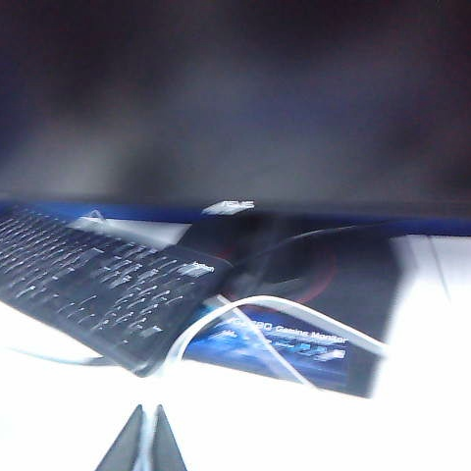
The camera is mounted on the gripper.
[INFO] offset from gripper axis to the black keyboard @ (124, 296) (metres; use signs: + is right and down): [-0.07, 0.23]
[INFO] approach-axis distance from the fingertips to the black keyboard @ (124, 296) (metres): 0.31
